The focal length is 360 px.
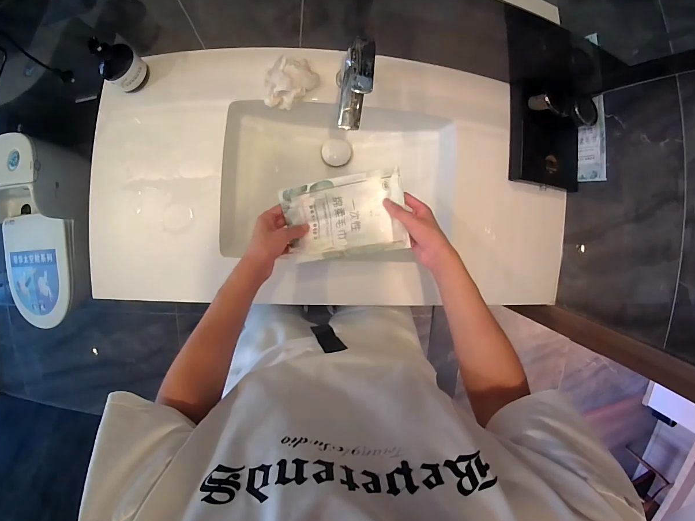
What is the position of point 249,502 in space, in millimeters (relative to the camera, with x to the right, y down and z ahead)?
(-80, 185, 220)

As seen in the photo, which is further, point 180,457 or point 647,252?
point 647,252

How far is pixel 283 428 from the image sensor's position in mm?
307

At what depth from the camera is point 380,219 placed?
0.59 m

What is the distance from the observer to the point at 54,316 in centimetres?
99.3

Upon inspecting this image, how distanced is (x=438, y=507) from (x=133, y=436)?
11.88 inches

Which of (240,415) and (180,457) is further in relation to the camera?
(240,415)

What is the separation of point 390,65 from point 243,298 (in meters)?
0.56

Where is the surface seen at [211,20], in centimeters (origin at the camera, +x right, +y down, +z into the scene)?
(-25.1, -43.2, 49.3)

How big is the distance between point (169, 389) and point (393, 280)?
1.541 feet

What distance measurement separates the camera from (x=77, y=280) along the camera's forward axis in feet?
3.52

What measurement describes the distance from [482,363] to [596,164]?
56.6 centimetres

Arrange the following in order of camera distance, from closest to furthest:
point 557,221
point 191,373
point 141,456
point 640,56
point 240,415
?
point 141,456
point 240,415
point 191,373
point 640,56
point 557,221

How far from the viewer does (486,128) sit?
70.7cm

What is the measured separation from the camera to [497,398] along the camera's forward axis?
1.362ft

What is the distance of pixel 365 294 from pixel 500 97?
1.799 ft

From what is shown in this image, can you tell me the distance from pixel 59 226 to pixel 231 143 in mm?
846

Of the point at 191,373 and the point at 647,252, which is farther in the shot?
the point at 647,252

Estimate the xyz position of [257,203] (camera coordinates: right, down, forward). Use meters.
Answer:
(-0.198, -0.127, 0.757)

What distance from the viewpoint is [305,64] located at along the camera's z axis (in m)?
0.63

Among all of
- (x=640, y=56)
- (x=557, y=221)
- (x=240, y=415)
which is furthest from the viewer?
(x=557, y=221)

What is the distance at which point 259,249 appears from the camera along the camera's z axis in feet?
1.73

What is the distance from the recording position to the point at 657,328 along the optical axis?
45.9cm
